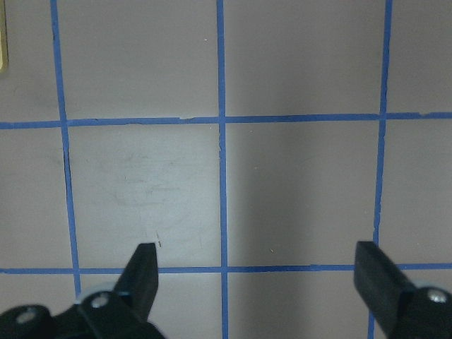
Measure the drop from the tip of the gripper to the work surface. 34.9 centimeters.
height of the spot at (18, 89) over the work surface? 0.0 centimeters.
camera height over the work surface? 50.1 centimeters.
